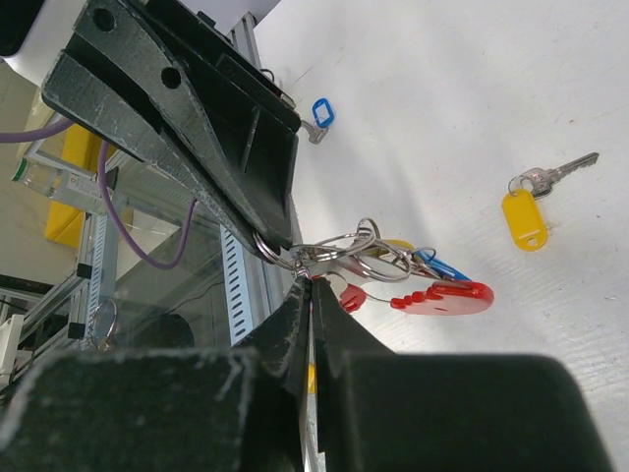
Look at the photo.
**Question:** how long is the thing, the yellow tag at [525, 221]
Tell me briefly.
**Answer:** It's 0.046 m long.

